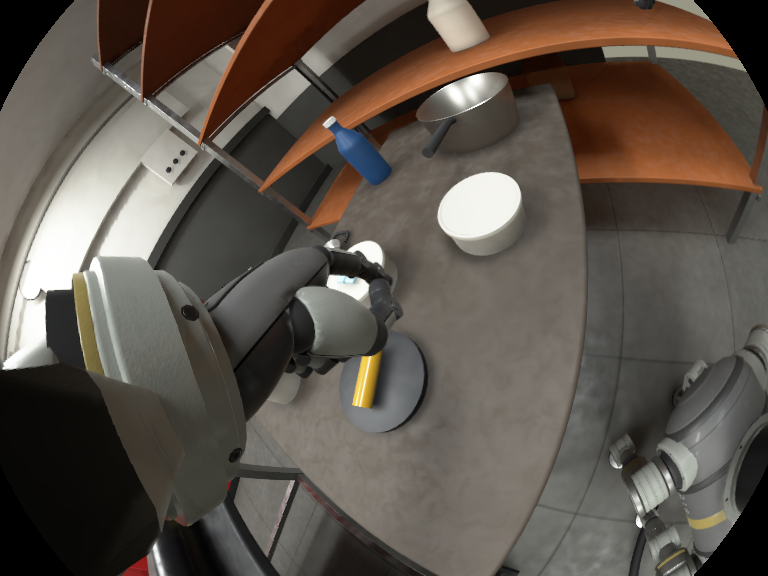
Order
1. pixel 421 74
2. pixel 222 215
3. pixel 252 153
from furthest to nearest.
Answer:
pixel 252 153 > pixel 222 215 > pixel 421 74

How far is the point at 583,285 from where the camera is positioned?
0.911ft

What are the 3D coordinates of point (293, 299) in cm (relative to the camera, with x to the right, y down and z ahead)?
(-2.9, 0.4, 7.8)

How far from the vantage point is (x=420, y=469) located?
0.298 meters

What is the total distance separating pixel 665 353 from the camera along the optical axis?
50.1 centimetres

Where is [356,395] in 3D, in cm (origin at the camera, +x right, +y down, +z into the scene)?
(-4.3, 16.7, 37.0)

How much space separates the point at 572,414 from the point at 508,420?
0.731 meters

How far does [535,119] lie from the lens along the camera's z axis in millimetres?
472

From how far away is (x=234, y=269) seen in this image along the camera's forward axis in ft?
9.033

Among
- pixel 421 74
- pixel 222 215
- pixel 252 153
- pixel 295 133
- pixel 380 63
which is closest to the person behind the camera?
pixel 421 74

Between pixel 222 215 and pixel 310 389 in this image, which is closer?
pixel 310 389

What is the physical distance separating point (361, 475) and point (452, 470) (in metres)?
0.162

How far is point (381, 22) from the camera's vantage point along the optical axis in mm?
1381

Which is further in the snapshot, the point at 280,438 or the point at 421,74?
the point at 421,74

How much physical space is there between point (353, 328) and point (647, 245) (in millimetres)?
1341

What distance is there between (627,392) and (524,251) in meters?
0.809

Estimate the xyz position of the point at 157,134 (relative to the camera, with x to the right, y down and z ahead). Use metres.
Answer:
(-2.583, -1.751, 1.692)

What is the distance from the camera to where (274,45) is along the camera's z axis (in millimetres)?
799

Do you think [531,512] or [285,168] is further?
[285,168]

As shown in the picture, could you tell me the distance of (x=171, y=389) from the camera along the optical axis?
2.6cm

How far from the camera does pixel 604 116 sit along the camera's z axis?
0.667 meters

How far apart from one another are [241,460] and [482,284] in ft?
8.325

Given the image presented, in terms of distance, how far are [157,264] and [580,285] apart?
3304mm
